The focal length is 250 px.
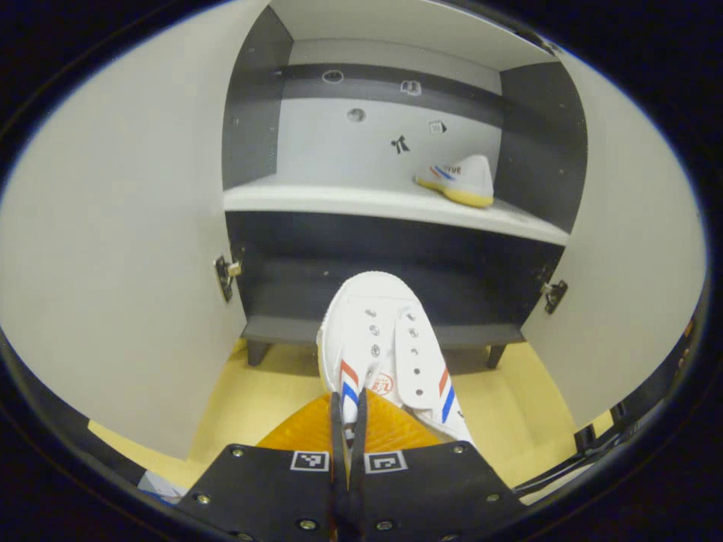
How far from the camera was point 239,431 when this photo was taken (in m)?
0.19

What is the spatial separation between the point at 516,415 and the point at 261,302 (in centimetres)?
39.6

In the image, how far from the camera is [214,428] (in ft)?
0.59

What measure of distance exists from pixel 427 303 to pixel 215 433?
33.2 centimetres

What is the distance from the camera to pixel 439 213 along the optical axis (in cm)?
19.7

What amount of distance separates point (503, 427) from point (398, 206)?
33.5 cm

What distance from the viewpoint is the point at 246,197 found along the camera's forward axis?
18.3cm

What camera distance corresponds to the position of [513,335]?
270 millimetres

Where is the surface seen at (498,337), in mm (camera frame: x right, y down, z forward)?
(178, 96, 264)

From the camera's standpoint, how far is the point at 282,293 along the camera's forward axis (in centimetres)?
30.1

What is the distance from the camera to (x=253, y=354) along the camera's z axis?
26.9 cm

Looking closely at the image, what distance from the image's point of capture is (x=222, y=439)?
172mm

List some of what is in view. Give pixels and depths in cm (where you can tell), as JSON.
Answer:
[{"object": "open shoe cabinet", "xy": [386, 204]}, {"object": "white shelf", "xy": [341, 202], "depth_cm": 18.8}]

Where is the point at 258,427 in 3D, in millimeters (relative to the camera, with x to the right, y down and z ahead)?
(-111, 202, 197)
